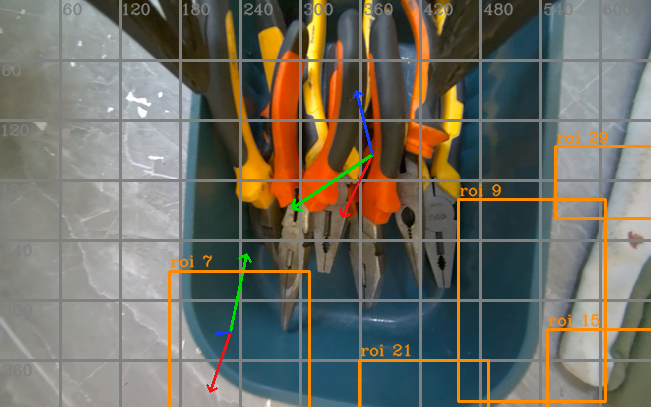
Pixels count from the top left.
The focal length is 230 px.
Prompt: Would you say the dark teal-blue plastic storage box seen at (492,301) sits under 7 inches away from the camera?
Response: Yep.

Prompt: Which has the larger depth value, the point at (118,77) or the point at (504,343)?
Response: The point at (118,77).

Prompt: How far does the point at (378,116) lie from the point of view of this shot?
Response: About 4.9 inches.

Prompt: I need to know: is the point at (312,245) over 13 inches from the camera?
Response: Nope.

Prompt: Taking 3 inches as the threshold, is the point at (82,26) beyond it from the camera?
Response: Yep.

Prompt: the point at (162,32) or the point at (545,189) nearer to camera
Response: The point at (162,32).

